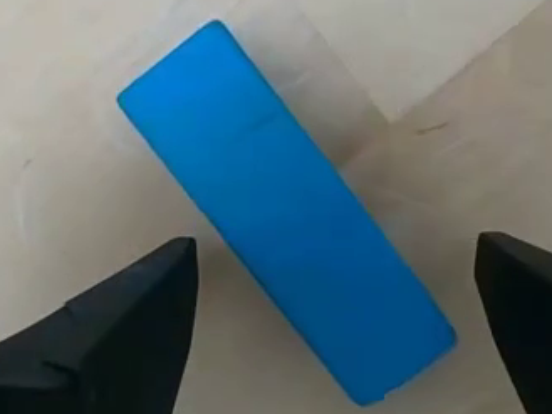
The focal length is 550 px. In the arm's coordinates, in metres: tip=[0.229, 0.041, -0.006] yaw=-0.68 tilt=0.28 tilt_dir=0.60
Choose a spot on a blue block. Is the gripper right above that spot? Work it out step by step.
Blue block: at (286, 285)
Spot straight below the gripper: (331, 265)
Offset right in the picture ≈ -0.011 m
Offset up in the picture ≈ 0.000 m
Picture right, in the arm's axes = (cos(yaw), sin(yaw)) = (cos(-0.68), sin(-0.68)) = (0.778, -0.629)
Picture up, in the arm's axes = (-sin(yaw), cos(yaw)) = (0.629, 0.778)
Move = offset right * picture right + offset up * picture up = -0.011 * (0.778, -0.629) + 0.000 * (0.629, 0.778) = (-0.009, 0.007) m
Target = tip + move = (0.229, 0.041) + (-0.009, 0.007) = (0.220, 0.048) m
Length of the move = sqrt((-0.009)^2 + 0.007^2) = 0.011 m
Lined up (within 0.02 m)? 0.011 < 0.02, so yes
